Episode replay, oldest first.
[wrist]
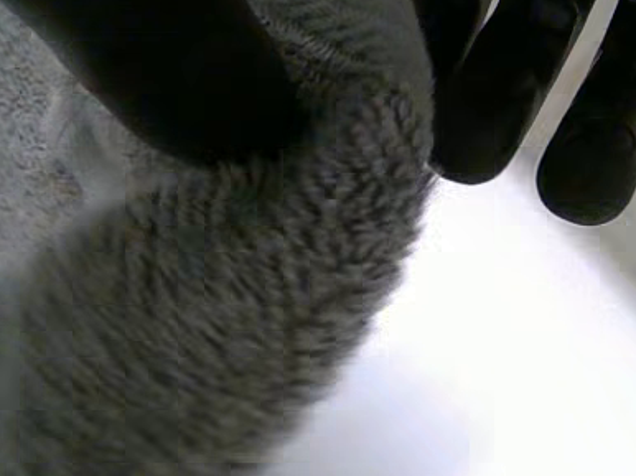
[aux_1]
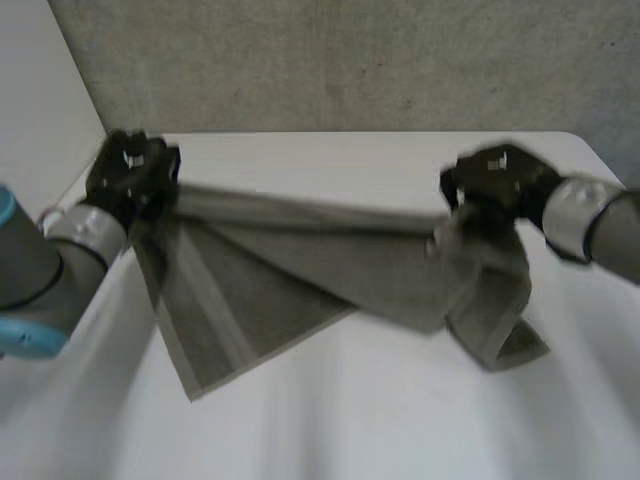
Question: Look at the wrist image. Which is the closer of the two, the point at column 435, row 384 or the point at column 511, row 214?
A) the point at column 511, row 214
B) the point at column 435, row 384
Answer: B

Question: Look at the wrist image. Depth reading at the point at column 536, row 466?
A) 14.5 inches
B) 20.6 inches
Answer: A

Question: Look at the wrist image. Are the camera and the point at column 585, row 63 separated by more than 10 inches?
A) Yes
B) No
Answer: A

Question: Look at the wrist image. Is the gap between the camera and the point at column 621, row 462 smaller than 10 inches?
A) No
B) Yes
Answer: A

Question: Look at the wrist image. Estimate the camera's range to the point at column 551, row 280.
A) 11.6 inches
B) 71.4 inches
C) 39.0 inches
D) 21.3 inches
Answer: D

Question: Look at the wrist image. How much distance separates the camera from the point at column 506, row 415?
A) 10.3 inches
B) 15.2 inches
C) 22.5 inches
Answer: B

